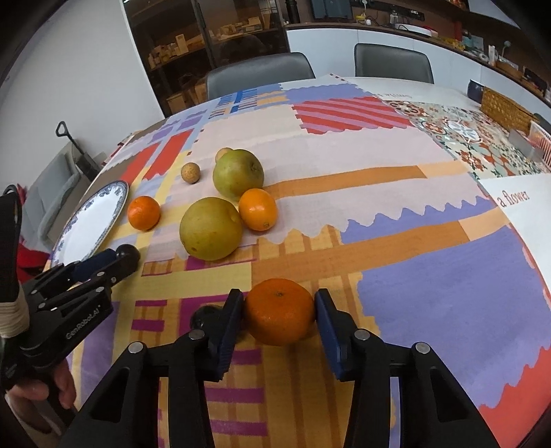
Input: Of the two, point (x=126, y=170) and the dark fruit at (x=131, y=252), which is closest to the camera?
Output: dark fruit at (x=131, y=252)
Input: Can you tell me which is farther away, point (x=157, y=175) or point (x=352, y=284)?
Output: point (x=157, y=175)
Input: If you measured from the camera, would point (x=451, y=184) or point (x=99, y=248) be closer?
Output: point (x=451, y=184)
